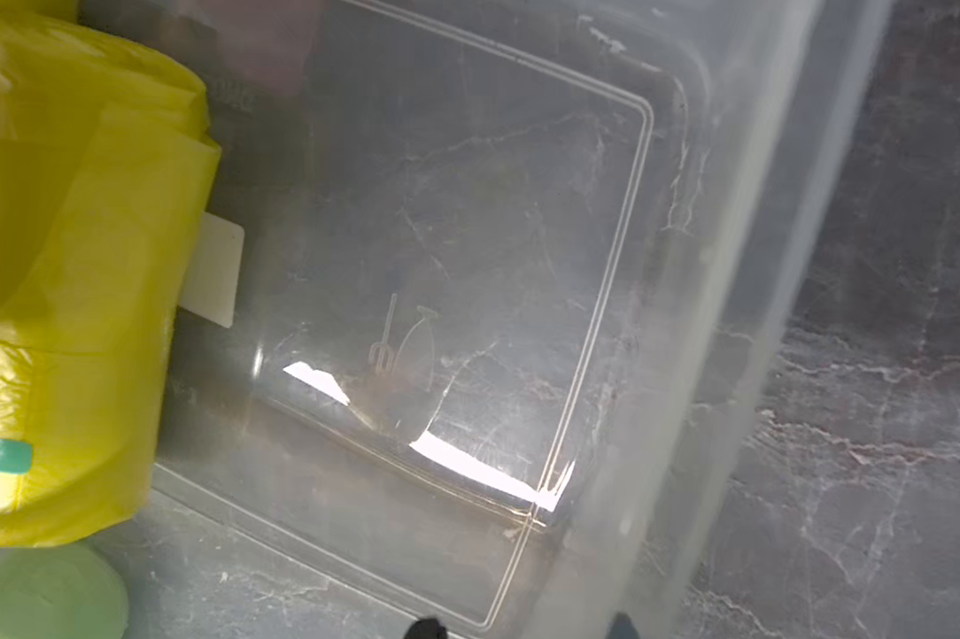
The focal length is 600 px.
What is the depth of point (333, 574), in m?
0.198
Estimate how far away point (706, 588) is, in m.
0.159
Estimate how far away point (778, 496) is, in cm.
14.8
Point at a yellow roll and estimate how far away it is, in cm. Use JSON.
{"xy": [52, 75], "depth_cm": 13.3}
